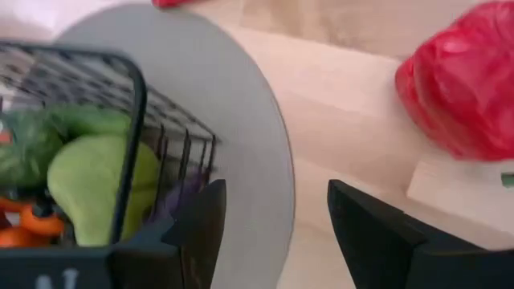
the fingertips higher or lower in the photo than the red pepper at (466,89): lower
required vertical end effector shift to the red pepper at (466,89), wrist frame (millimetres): 38 up
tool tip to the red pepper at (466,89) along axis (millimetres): 25
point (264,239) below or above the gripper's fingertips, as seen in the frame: below
